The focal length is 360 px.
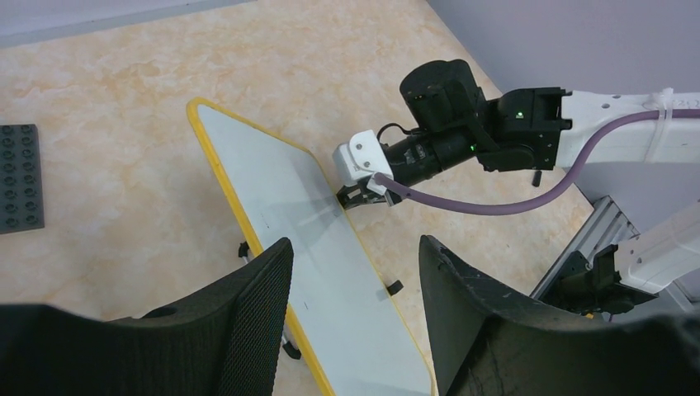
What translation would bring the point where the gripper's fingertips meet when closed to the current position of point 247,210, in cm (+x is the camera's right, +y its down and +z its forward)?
(-7.5, -1.1, 9.8)

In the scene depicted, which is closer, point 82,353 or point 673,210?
point 82,353

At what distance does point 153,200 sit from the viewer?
44.1cm

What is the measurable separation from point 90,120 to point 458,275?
519 mm

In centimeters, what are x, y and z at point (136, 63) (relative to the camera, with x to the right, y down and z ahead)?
(-31.1, -19.1, 50.2)

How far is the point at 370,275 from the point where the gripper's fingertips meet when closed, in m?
0.317

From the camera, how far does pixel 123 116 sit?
1.530ft

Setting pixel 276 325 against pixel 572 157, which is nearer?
pixel 276 325

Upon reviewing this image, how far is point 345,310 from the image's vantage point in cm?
31.2

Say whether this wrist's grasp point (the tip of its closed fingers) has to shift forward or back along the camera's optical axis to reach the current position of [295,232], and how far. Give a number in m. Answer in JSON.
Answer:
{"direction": "forward", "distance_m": 0.154}

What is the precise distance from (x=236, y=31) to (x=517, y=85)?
0.638 metres

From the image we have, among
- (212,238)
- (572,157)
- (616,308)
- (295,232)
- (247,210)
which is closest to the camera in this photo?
(247,210)

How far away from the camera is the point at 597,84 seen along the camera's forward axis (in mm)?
727

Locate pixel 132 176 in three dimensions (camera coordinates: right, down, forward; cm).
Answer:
(-27.9, -2.7, 44.2)

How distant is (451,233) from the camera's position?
1.969 ft

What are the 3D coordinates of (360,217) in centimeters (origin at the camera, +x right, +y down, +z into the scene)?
(0.7, 2.9, 54.4)

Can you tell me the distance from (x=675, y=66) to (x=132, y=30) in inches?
35.73

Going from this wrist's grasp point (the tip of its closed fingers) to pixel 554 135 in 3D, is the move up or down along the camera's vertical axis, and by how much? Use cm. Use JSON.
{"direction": "up", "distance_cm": 8.0}

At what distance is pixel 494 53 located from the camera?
0.847 m

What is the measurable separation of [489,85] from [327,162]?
1.565 ft

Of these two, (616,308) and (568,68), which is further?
(568,68)

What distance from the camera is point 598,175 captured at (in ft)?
2.667

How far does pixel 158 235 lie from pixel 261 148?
0.197 metres

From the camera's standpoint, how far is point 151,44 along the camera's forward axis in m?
0.522

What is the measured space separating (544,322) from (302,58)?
63.5cm

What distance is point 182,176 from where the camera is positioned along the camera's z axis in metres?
0.465

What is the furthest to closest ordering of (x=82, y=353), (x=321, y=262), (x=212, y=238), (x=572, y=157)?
(x=212, y=238) → (x=572, y=157) → (x=321, y=262) → (x=82, y=353)
